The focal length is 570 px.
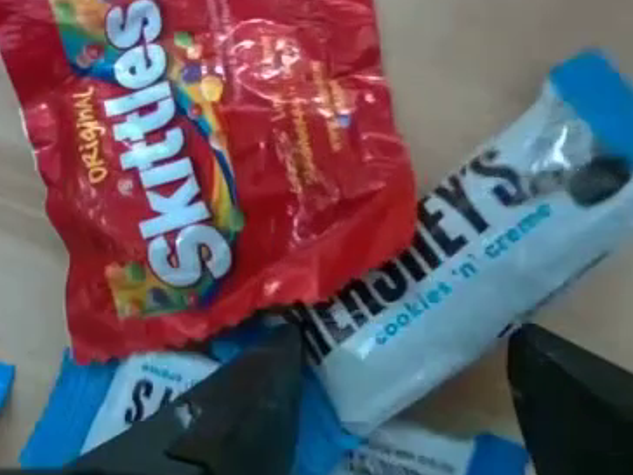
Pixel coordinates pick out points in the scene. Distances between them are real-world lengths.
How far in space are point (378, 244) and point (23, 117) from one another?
0.074 m

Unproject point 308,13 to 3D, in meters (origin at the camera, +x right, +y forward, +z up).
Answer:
(-0.001, 0.112, 0.044)

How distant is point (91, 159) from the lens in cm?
11.2

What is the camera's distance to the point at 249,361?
8.7 centimetres

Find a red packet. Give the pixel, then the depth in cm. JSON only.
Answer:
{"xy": [204, 138], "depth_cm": 11.0}

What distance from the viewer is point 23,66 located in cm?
11.6

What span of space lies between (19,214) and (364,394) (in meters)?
0.079

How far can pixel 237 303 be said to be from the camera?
0.107m

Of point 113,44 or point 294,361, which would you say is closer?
point 294,361

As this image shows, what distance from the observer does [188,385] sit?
111 millimetres

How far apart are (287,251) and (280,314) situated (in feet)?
0.041

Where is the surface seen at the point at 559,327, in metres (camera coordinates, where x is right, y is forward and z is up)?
(0.050, 0.113, -0.019)

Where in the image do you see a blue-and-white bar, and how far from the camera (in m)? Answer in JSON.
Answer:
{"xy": [499, 253], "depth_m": 0.100}

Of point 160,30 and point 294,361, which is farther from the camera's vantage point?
point 160,30

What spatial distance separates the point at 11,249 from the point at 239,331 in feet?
0.168

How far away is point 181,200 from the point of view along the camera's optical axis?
0.110m

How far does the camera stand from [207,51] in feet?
0.366

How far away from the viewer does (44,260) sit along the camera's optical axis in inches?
4.78
